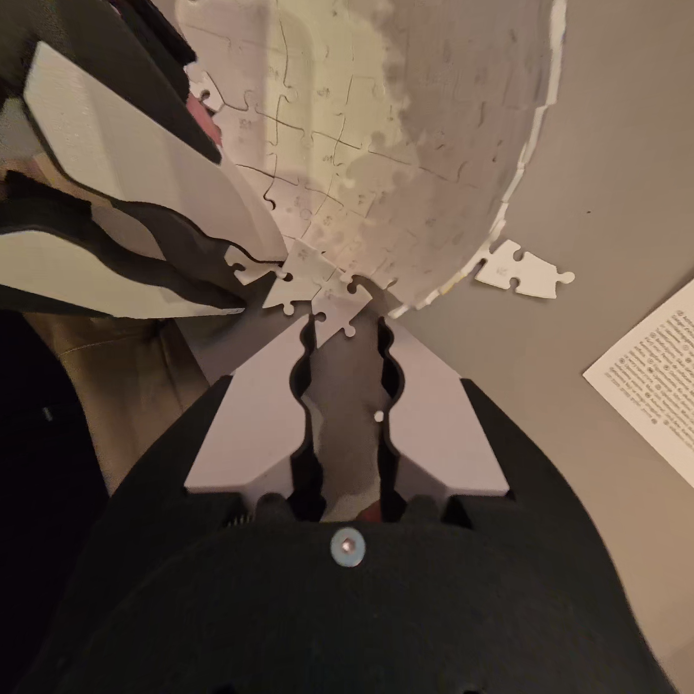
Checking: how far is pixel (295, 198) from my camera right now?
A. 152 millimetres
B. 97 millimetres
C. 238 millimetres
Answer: A
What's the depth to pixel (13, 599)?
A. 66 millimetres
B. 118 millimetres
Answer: B
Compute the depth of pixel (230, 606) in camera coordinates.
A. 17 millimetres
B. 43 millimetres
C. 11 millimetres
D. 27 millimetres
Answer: B
